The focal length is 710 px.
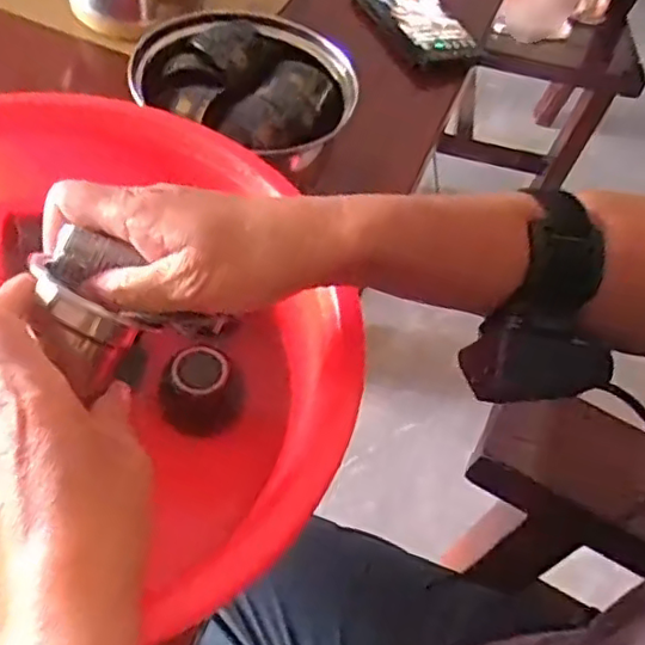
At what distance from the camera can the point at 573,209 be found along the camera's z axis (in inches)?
13.82

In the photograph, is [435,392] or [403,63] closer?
[403,63]

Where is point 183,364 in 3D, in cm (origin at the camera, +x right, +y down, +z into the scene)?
(-8.3, 2.5, 41.6)

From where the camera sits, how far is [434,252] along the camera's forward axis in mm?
329

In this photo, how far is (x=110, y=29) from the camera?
2.152 feet

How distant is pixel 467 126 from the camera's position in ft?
5.076

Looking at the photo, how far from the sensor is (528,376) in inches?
14.18

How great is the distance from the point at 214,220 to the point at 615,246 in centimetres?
18.8

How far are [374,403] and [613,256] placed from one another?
98.0 cm

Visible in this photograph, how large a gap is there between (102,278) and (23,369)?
2.38 inches

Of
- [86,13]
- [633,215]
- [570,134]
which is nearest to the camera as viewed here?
[633,215]

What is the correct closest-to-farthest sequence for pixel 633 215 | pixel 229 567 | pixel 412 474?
pixel 229 567
pixel 633 215
pixel 412 474

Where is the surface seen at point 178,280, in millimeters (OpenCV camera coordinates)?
(-60, -18, 292)

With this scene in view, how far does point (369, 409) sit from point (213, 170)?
904 millimetres

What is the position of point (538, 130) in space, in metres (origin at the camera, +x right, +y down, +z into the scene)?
(0.579, -0.520, 1.992)

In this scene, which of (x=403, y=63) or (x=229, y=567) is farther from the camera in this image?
(x=403, y=63)

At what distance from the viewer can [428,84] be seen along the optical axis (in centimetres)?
73.6

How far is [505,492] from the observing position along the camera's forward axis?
555 millimetres

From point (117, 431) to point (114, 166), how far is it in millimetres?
231

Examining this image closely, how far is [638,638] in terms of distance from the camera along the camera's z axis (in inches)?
11.69

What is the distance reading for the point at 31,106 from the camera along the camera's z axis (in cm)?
42.0

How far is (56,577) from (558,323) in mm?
256
